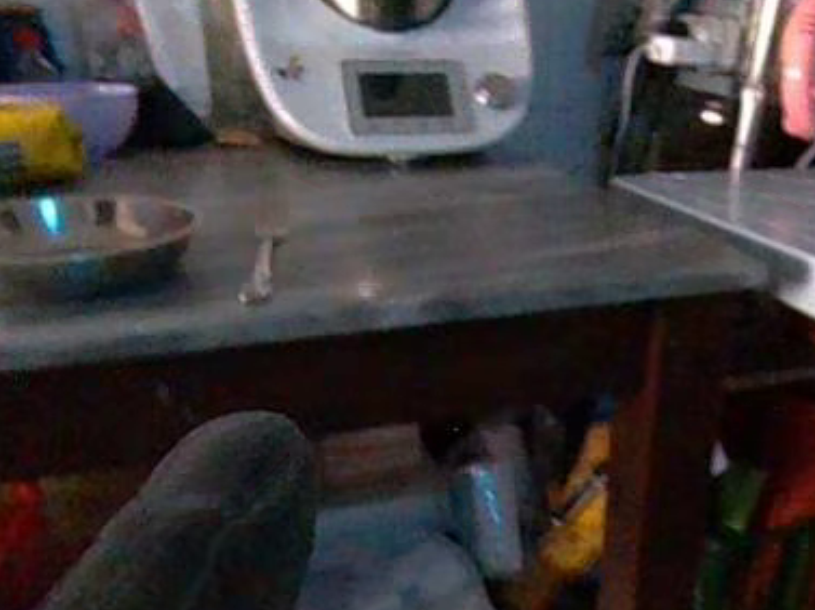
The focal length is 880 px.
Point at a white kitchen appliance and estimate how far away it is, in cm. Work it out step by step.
Pixel: (381, 11)
Opposite edges: (238, 30), (528, 30)
Size in the image = 528 - 238 = 290 px
Physical size ~ 28.5 cm
Distance = focal length * physical size / size in the image = 880 * 28.5 / 290 = 86.5 cm
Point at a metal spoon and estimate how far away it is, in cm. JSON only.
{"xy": [256, 290], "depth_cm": 52.3}
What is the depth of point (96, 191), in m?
0.744
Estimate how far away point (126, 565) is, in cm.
6.8
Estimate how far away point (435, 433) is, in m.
1.148
